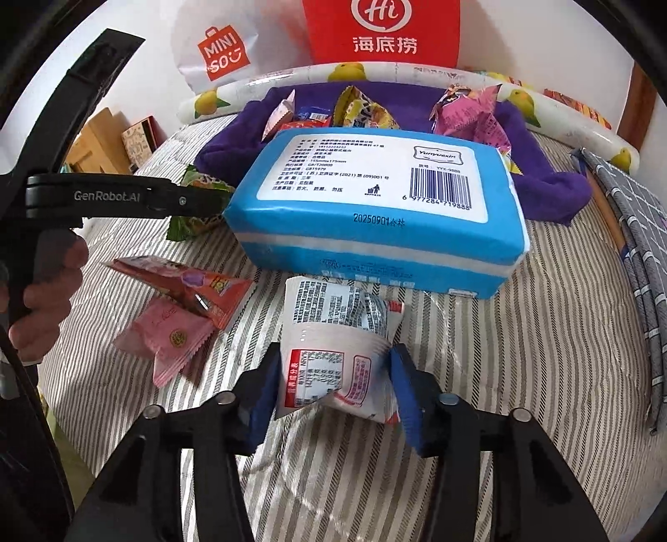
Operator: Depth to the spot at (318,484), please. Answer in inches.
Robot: 4.0 inches.
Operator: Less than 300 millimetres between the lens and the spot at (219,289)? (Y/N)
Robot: Y.
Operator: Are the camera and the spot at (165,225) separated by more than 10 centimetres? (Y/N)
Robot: Y.
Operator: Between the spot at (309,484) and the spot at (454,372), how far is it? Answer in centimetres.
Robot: 9.6 centimetres.
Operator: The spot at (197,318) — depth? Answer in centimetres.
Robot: 14.0 centimetres.
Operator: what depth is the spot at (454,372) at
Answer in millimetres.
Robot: 122 millimetres.
